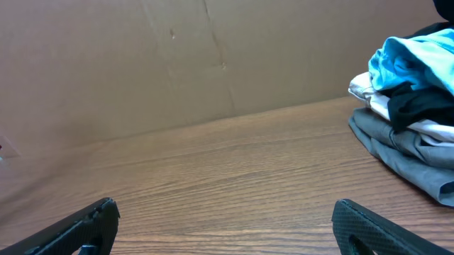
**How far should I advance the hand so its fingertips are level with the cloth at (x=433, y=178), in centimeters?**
~14.4 cm

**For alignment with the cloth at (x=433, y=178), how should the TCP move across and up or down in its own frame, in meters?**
0.239 m to the right, 0.092 m down

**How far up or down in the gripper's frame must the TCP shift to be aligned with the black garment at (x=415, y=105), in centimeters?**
2.4 cm down

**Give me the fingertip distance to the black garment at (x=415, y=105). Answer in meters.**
~0.312 m

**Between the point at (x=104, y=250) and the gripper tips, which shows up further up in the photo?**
the gripper tips

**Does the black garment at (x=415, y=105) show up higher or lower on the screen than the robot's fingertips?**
higher

